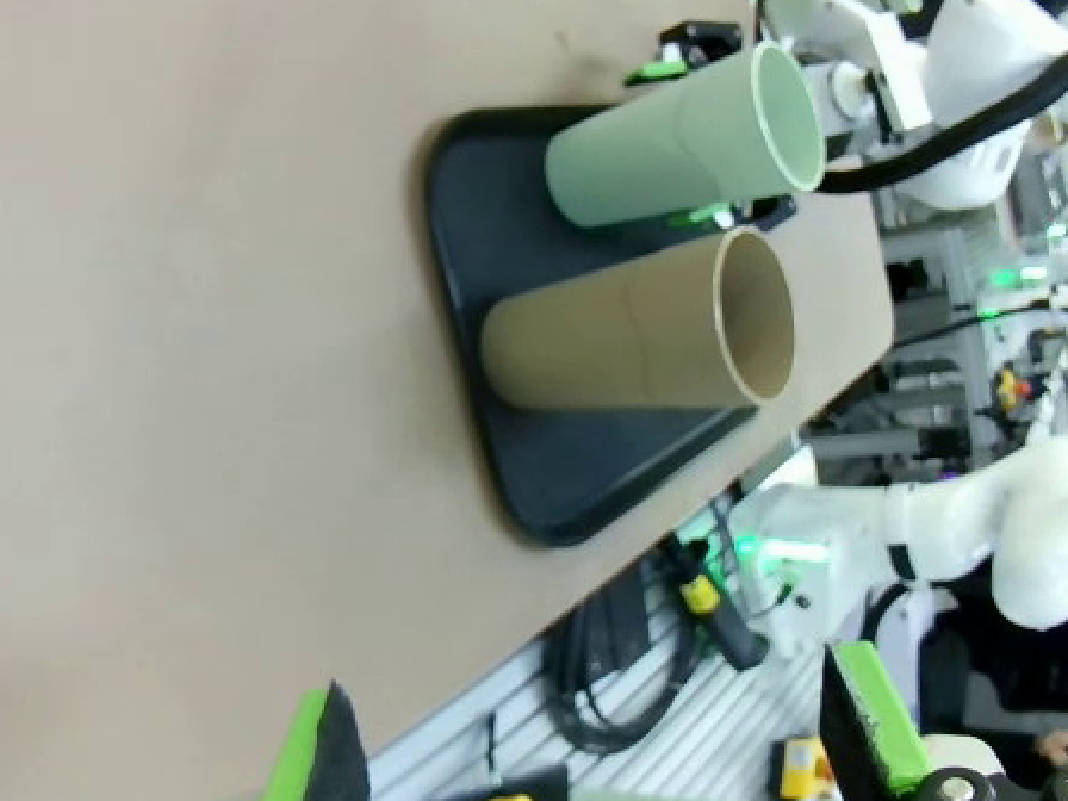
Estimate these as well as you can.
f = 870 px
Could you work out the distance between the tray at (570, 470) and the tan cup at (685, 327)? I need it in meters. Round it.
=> 0.18 meters.
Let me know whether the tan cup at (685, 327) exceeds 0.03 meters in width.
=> Yes.
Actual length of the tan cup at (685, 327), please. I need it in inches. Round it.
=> 7 inches.
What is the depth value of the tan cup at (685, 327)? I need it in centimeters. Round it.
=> 38 centimeters.
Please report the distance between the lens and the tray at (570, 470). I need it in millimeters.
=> 536 millimeters.
